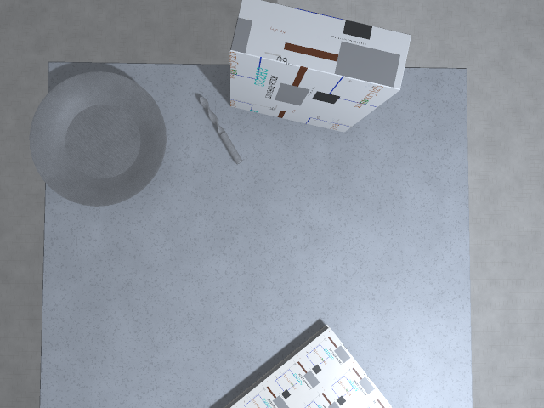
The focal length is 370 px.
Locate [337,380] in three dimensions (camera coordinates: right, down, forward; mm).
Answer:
(94, 258, 551)

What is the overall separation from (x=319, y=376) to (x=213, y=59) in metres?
1.102

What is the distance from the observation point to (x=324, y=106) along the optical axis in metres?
0.486

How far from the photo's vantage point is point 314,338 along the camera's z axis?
555 millimetres

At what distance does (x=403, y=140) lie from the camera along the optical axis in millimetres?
593

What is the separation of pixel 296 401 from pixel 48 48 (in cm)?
135.3

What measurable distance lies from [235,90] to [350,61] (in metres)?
0.164

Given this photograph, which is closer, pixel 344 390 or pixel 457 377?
pixel 344 390

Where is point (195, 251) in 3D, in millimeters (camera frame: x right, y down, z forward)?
(-117, 71, 551)

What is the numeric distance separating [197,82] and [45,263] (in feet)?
1.176

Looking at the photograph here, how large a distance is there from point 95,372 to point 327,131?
506mm

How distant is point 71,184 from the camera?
52.1cm

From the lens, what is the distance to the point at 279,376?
0.542m

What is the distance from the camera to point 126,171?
0.539 meters

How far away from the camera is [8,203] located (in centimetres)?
119.3

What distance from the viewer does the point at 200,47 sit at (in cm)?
128.6

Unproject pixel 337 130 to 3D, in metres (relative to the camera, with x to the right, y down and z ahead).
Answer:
(0.100, -0.114, 0.579)

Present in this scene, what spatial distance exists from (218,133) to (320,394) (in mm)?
415

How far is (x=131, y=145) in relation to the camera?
0.542 m
